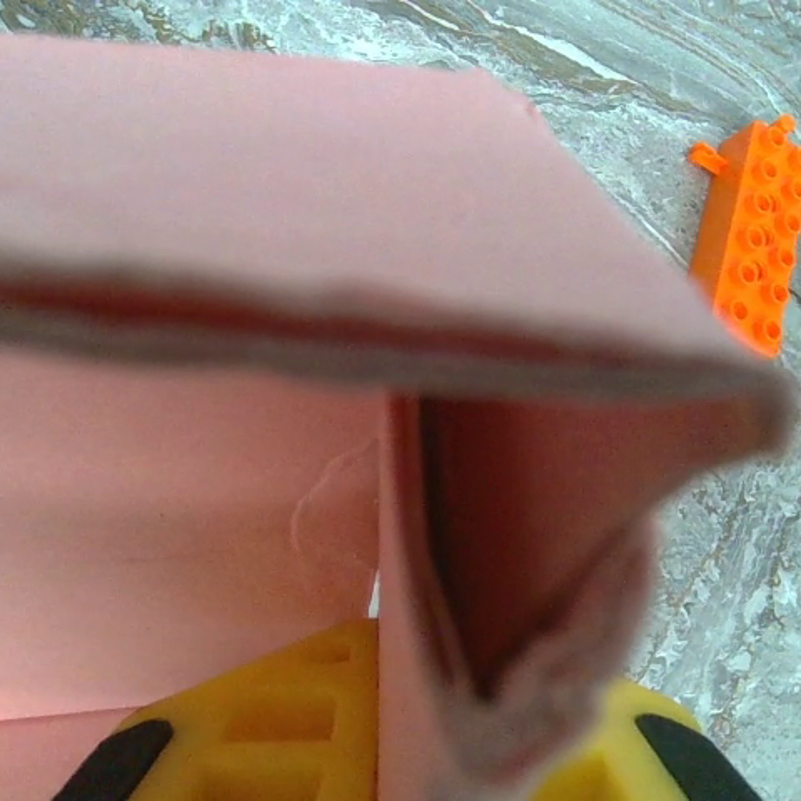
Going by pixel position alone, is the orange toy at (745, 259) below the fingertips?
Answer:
no
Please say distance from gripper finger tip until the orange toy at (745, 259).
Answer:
21.4 centimeters
